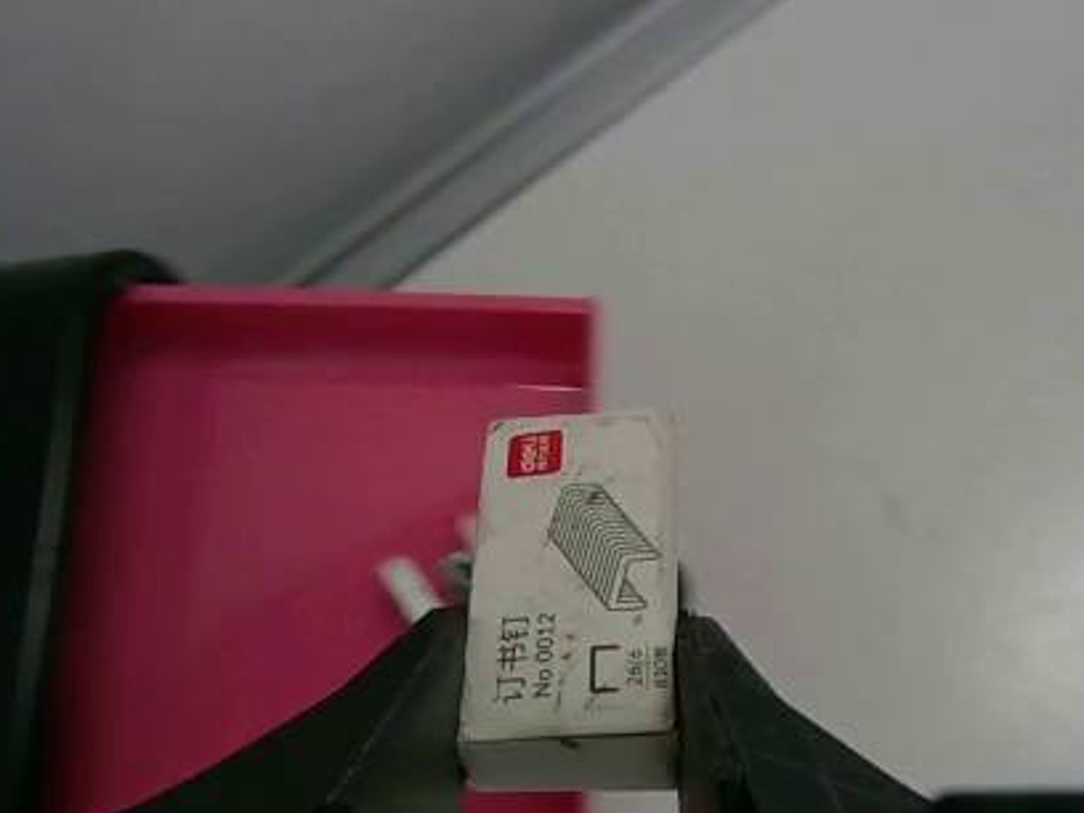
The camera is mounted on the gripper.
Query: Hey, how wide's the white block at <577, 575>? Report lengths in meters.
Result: 0.029
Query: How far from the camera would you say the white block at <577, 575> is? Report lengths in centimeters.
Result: 14.3
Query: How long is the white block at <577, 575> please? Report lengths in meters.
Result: 0.054
